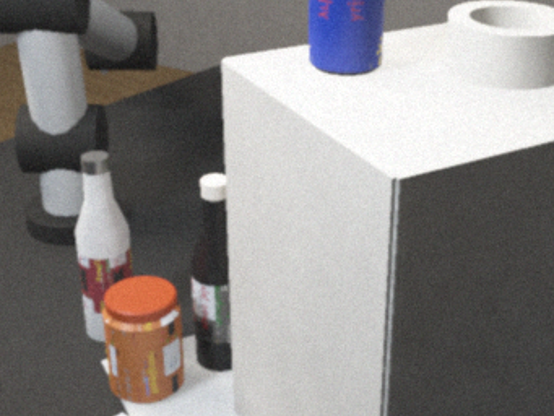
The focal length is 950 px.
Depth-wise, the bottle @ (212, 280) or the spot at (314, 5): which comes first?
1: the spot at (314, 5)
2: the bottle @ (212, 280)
1: the spot at (314, 5)
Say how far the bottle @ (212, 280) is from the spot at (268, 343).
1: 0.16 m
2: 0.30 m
1: 0.16 m
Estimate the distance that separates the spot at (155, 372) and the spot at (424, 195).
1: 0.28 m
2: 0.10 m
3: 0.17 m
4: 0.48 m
4: 0.48 m
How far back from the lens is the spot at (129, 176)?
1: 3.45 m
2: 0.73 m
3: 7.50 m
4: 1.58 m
4: 1.58 m
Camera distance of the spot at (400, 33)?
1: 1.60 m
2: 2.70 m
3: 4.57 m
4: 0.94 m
4: 0.94 m
